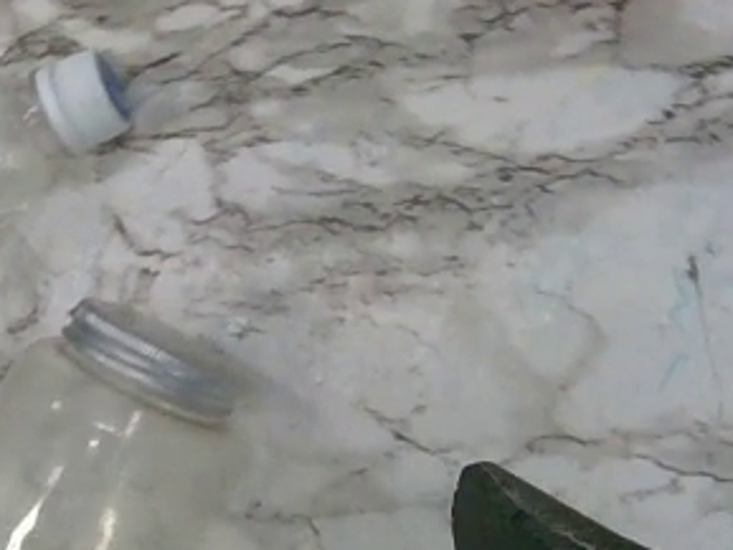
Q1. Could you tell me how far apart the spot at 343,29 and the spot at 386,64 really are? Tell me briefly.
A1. Estimated: 2.0 centimeters.

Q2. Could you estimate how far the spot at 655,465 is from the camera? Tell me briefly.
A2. I'd say 27.2 centimeters.

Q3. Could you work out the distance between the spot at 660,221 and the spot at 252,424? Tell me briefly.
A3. Around 13.1 centimeters, point to point.

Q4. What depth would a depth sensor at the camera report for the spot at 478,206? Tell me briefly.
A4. It's 30.0 centimeters away.

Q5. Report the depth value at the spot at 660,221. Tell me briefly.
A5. The depth is 28.4 centimeters.

